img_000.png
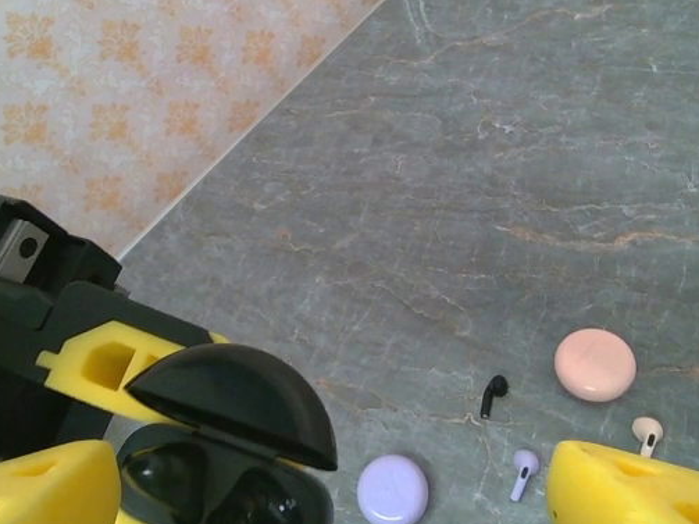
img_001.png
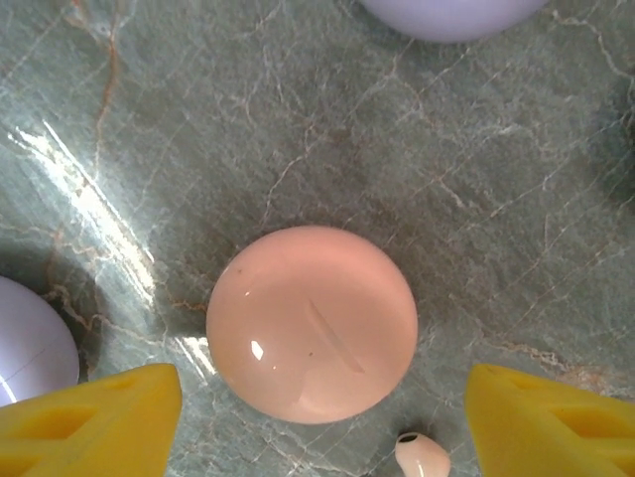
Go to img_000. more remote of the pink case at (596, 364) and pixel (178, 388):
the pink case at (596, 364)
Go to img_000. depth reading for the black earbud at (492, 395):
39 cm
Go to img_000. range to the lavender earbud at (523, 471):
35 cm
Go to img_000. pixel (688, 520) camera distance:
7 cm
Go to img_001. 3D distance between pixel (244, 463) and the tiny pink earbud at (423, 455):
6 cm
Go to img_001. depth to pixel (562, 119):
9 cm
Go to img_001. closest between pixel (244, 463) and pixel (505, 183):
pixel (505, 183)
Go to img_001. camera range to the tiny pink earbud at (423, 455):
11 cm
